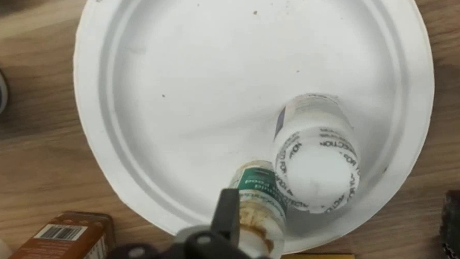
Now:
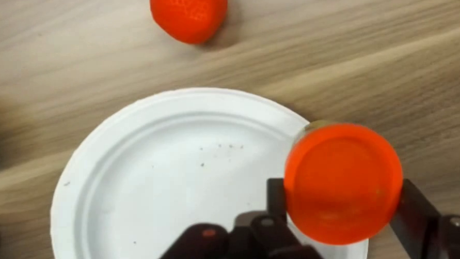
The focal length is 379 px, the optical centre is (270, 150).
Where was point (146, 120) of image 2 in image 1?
out of view
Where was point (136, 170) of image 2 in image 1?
[162, 26]
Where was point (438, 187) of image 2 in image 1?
out of view
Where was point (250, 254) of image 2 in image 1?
on the gripper
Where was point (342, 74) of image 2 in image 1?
out of view
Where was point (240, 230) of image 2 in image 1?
on the gripper
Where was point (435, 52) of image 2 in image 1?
out of view
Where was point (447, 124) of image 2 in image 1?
out of view
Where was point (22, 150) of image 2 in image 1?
out of view
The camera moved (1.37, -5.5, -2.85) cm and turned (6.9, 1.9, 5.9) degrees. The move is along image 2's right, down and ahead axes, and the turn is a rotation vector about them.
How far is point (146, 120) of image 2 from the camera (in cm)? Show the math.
Match in image 1: out of view, so can't triangulate
Depth: about 24.1 cm
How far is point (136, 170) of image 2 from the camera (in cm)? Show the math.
Match in image 1: (162, 26)
Lens distortion: small
With the camera's turn undone = (162, 26) rotated by (-6.9, -1.9, -5.9) degrees = (142, 86)
Disparity in y = 86 - 170 = -84 px
Pixels from centre = 86 - 150 = -64 px
Depth = (focal length * move down - pixels from centre * move ahead) / disparity = (379 * (-5.5) - (-64) * (-2.85)) / (-84) = (-2084.5 - 182.4) / (-84) = -2266.9 / (-84) = 27.0 cm
